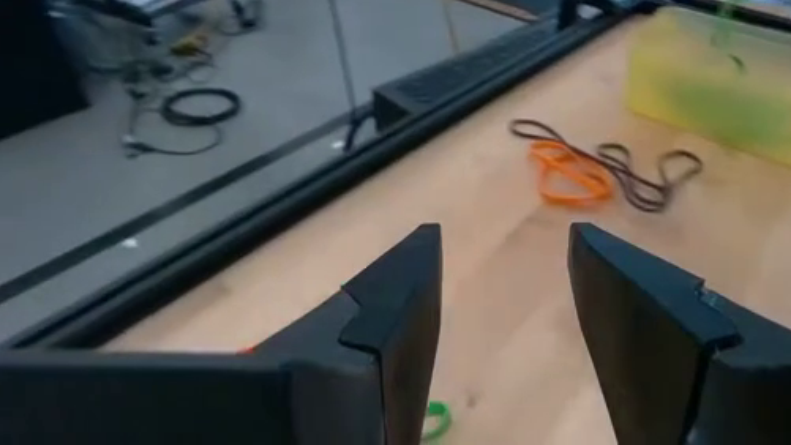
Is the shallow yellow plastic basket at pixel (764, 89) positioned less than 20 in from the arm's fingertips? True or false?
True.
